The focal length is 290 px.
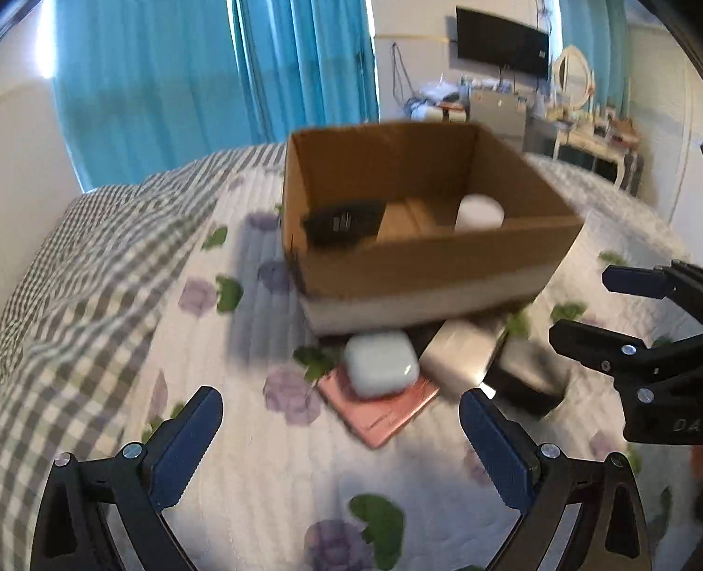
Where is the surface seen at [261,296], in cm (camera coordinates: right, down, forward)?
(-7.7, 0.9, 23.9)

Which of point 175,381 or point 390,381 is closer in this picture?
point 175,381

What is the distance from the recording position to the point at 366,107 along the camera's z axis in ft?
5.89

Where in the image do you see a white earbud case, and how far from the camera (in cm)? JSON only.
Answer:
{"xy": [382, 369], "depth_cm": 18.6}

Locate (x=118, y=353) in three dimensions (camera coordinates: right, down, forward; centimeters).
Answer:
(-13.6, 3.7, 12.5)

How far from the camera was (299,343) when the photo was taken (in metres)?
0.22

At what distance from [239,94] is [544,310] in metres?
2.08

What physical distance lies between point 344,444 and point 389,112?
2079 millimetres

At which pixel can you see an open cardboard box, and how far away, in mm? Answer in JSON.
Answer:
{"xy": [422, 263], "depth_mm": 158}

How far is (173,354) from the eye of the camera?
0.508ft

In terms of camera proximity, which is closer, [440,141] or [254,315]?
[254,315]

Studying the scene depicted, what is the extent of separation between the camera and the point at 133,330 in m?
0.14

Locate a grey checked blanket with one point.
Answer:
(70,292)

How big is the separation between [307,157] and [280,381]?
21.6 centimetres

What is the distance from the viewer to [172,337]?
0.17 meters

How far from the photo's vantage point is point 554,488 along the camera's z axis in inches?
1.78

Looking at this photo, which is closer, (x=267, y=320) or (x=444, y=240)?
(x=444, y=240)

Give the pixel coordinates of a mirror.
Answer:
[573, 77]

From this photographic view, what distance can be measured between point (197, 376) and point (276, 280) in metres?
0.12

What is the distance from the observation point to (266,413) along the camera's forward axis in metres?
0.17

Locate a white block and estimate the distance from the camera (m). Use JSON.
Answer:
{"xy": [459, 357], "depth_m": 0.195}

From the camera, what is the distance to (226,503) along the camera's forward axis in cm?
10.2
